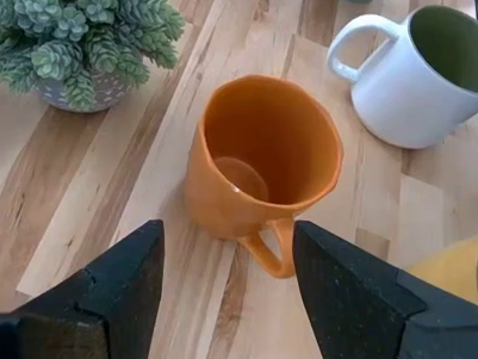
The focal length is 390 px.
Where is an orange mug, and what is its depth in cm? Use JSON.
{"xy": [266, 148], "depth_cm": 29.2}
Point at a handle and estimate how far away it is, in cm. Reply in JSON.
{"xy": [370, 20], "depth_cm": 31.5}
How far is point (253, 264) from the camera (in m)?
0.288
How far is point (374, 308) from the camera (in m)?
0.068
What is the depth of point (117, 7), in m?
0.221
